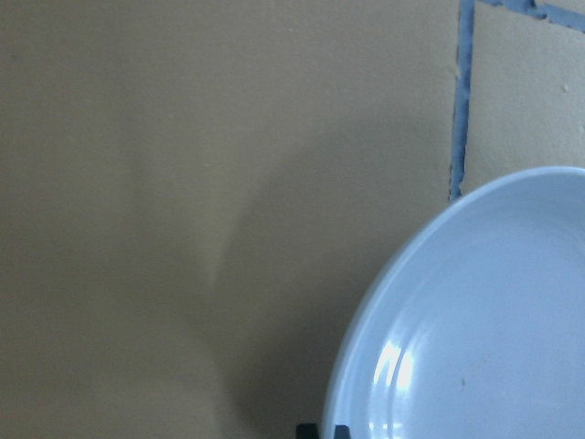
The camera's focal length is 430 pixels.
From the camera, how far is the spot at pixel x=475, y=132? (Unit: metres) Approx. 0.225 metres
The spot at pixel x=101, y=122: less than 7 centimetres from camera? Nope
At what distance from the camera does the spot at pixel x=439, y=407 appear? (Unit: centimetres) Approx. 19.2 centimetres
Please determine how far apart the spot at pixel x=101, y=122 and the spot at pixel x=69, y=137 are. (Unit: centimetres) Approx. 1.2 centimetres
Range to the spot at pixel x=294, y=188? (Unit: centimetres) Approx. 18.6 centimetres
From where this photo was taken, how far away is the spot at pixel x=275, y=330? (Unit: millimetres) Approx. 185 millimetres
